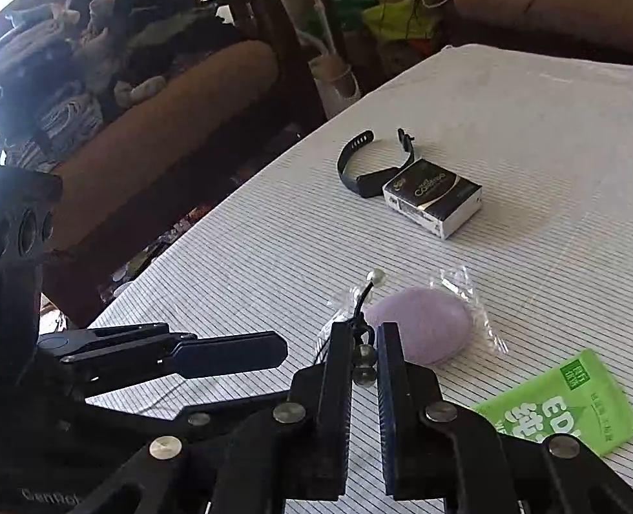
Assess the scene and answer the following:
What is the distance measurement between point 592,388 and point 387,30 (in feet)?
4.64

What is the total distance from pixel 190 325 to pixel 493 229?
10.98 inches

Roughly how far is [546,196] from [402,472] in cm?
32.2

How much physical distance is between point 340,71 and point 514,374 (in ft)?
4.04

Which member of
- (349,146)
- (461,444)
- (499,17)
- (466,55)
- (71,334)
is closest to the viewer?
(461,444)

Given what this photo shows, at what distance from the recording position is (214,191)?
37.95 inches

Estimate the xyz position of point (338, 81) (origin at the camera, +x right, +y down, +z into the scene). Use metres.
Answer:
(0.062, -0.576, 1.218)

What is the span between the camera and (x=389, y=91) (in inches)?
20.97

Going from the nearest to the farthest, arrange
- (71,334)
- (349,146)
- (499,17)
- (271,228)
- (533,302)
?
(71,334)
(533,302)
(271,228)
(349,146)
(499,17)

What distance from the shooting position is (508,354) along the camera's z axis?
236mm

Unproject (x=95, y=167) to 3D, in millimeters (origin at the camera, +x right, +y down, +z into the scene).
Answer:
(-483, -183, 752)

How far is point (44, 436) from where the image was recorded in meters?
0.09

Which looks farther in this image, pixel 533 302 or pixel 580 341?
pixel 533 302

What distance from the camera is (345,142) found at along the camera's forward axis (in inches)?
18.58

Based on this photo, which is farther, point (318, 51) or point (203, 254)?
point (318, 51)

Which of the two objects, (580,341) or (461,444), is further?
(580,341)

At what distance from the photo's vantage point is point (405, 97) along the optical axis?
0.51 m

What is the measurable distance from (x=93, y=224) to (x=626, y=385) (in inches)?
36.05

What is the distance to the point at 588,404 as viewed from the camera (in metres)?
0.19

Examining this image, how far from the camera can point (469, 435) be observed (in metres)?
0.07

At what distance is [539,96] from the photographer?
416 mm

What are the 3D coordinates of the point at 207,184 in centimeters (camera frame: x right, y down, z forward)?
(-26.9, -17.3, 93.7)

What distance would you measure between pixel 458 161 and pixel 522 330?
0.671 feet
